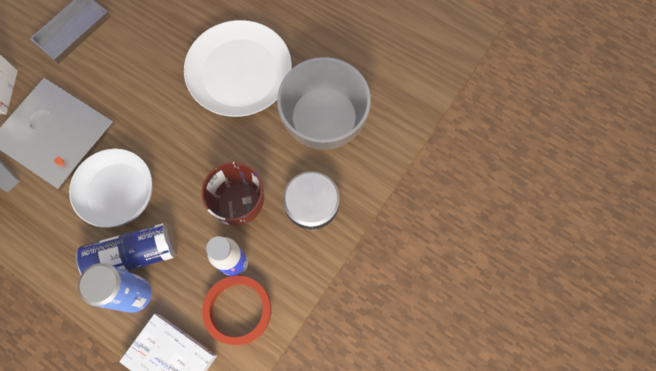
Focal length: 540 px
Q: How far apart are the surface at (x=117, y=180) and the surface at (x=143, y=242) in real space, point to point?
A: 13.4 cm
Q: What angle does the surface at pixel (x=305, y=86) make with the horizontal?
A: 66°
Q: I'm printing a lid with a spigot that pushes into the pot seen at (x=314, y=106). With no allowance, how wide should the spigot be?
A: 13.2 cm
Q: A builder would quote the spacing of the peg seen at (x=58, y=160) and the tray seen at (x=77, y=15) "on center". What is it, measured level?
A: 24.5 cm
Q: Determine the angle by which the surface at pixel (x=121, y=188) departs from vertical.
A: 90°
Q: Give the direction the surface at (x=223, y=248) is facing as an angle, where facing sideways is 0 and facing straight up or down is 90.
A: 89°
